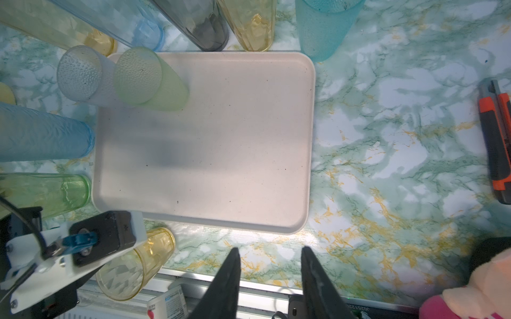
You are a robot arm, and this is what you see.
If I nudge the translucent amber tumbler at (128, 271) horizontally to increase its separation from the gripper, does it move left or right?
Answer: left
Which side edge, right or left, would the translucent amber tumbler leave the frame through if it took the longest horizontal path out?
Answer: right
